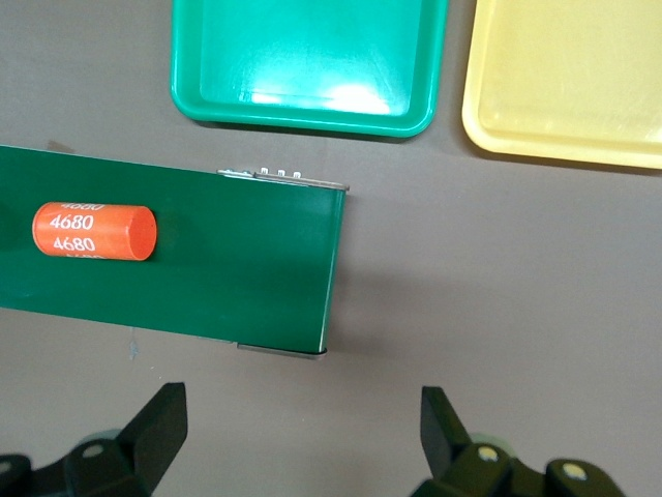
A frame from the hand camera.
Calculate the end-effector-frame translation, excluding approach, that aligns the gripper with the green tray at (240, 268). [mm] Answer: Slide 70 mm left and 21 mm up.
Could you work out how far sideways the hand needs to shift to line up with the orange cylinder at (67, 230) in mm? Answer: Best guess: 201 mm left.
Estimate how far from the lens the yellow tray at (564, 75) is. [mm] Answer: Its depth is about 381 mm.
